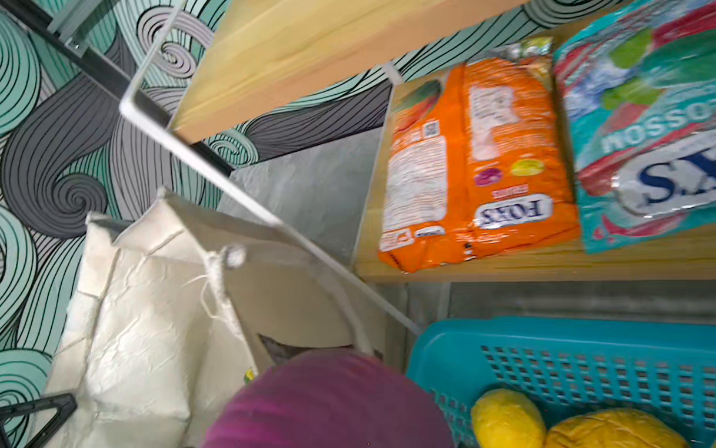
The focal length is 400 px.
Is the orange packet @ [472, 170] more than 0.4 m from where the picture was taken? Yes or no?

No.

distance from camera to the onion @ [313, 414]? Tell me briefly.

From the lens, the onion @ [313, 414] is about 0.07 m away.

the depth at pixel [639, 326]? Tell me briefly.

Along the camera's viewing axis, pixel [639, 326] is 0.25 m out.

Find the distance between pixel [306, 3] and the camera. Tell me briefly.

Pixel [306, 3] lies at roughly 0.18 m from the camera.

Pixel [616, 99] vs pixel [339, 53]: is the first one farther from the camera? Yes or no?

Yes.

Need the farther of pixel [648, 13] and pixel [290, 139] from the camera. Tell me briefly.

From the camera's viewpoint, the farther of pixel [648, 13] and pixel [290, 139] is pixel [290, 139].

What's the distance between the onion @ [313, 414] and the orange packet @ [472, 170]? Tell me briefly.

Measured point to point, the onion @ [313, 414] and the orange packet @ [472, 170] are 0.23 m apart.

What distance is pixel [10, 442] from the camera at? Tell me briefly.

From the lens, pixel [10, 442] is about 0.31 m away.

